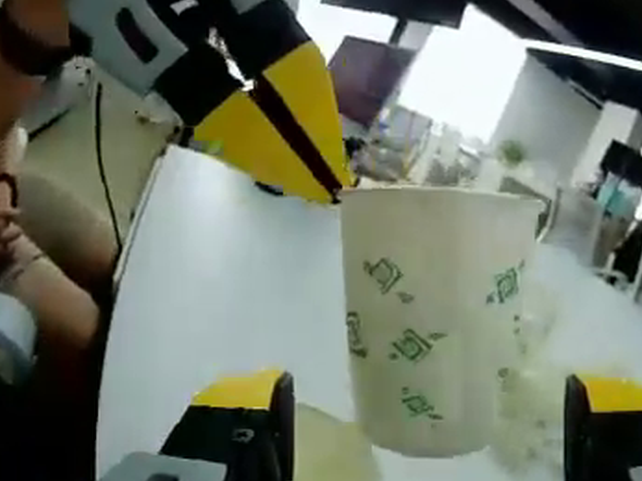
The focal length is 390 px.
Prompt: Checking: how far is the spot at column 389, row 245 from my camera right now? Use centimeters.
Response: About 11.8 cm from the camera.

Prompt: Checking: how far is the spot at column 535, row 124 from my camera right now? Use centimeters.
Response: About 463.4 cm from the camera.

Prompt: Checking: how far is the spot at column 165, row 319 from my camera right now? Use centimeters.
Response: About 32.6 cm from the camera.

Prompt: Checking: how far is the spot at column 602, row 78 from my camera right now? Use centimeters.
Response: About 404.8 cm from the camera.

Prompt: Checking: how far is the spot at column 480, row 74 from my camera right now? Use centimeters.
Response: About 443.2 cm from the camera.

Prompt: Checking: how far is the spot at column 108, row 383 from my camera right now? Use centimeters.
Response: About 23.8 cm from the camera.

